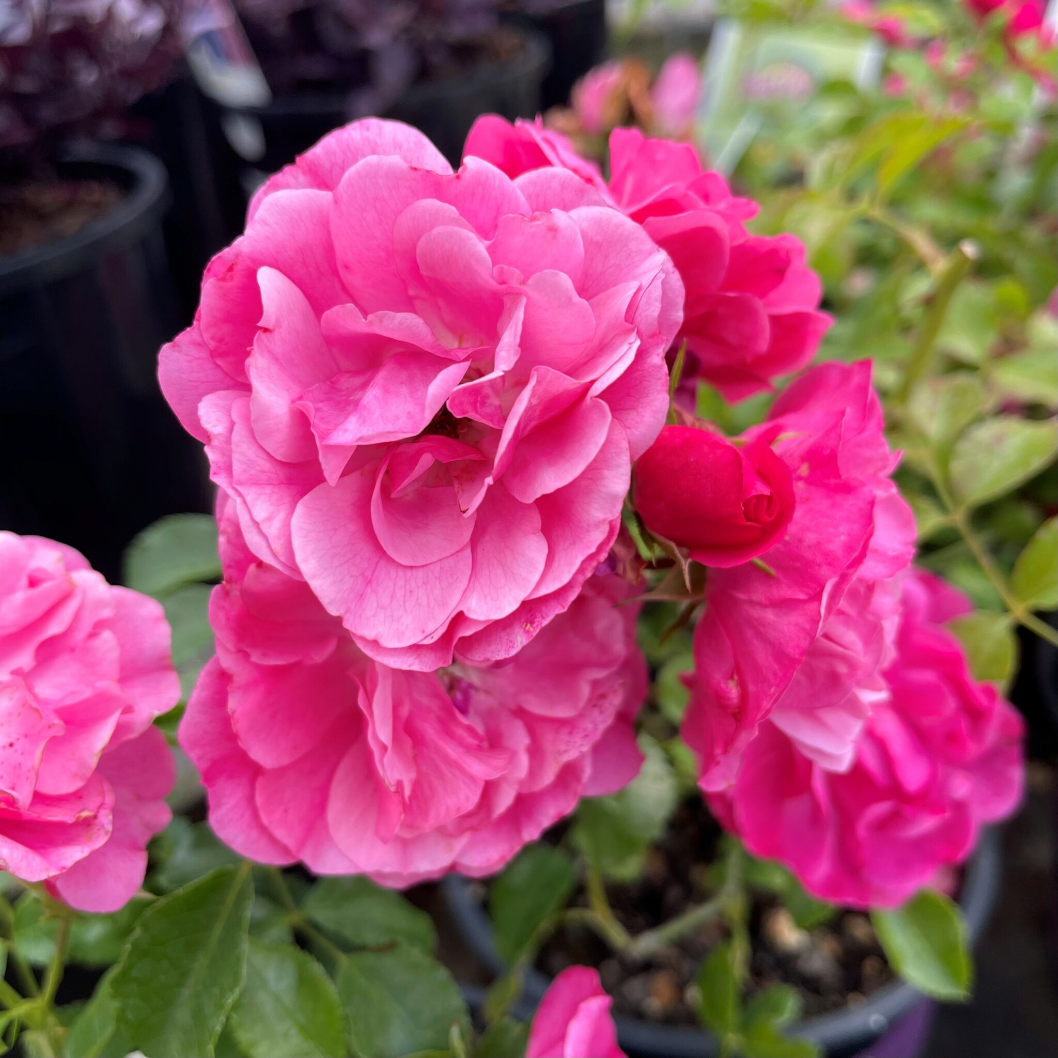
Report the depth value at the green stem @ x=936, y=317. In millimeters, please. It's 319 millimeters away.
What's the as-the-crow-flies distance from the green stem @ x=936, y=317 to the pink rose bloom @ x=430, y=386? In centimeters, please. 16.3 centimeters
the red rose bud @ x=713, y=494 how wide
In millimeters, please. My estimate is 18 millimeters.
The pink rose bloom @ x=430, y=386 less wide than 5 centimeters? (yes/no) no
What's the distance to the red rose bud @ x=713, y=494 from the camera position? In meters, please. 0.205 meters from the camera.
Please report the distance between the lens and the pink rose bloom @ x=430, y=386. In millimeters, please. Depth: 199 millimeters.
